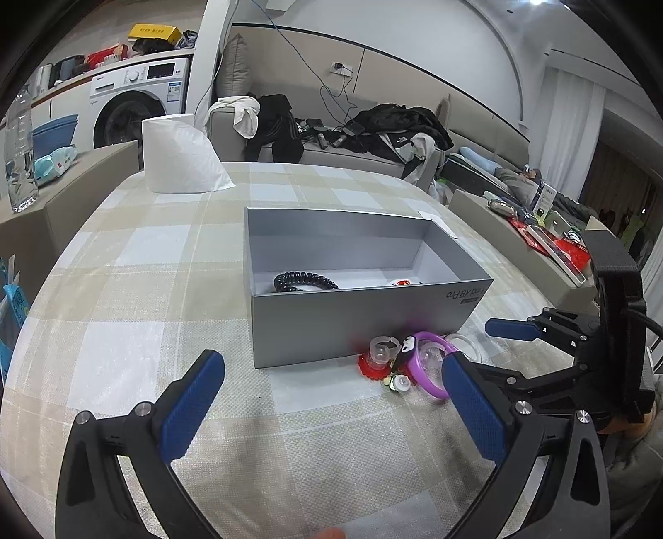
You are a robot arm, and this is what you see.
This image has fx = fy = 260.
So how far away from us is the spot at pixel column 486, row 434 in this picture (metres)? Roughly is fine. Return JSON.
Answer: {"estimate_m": 0.06}
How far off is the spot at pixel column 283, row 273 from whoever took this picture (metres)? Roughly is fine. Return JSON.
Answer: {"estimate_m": 0.21}
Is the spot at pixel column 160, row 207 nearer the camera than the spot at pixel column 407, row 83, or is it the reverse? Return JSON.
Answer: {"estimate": "spot at pixel column 160, row 207"}
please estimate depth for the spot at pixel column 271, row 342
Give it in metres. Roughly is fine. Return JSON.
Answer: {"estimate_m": 0.14}
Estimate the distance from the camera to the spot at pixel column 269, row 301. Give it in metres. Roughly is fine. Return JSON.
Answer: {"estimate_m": 0.12}
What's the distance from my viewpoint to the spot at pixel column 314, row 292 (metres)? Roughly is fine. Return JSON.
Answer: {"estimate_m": 0.12}
